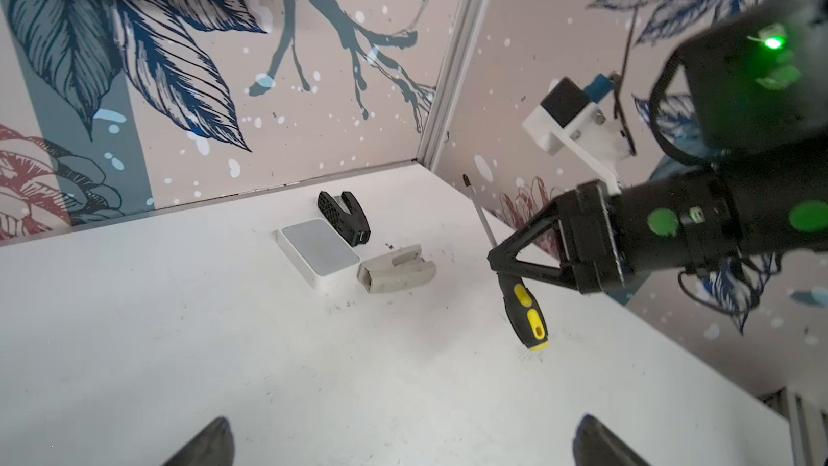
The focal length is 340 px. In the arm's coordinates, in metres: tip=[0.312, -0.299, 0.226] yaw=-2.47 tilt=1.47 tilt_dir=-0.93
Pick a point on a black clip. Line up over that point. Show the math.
Black clip: pixel (350, 225)
Where the gripper would land: below the image
Gap right in the image: about -0.028 m
Gap up in the image: about 0.368 m
Image right, in the arm's axes = (cos(yaw), sin(yaw)) = (cos(-2.47), sin(-2.47)) = (-0.783, -0.622)
Image up, in the arm's axes = (-sin(yaw), cos(yaw)) = (0.622, -0.783)
Move = gap right * image right + gap up * image up = -0.028 * (-0.783, -0.622) + 0.368 * (0.622, -0.783) = (0.251, -0.271) m
New position = tip + move = (0.312, -0.299) + (0.251, -0.271) = (0.563, -0.570) m
Distance to move = sqrt(0.251^2 + (-0.271)^2) = 0.369 m
Lined up already (within 0.02 m)? 0.369 >= 0.02, so no
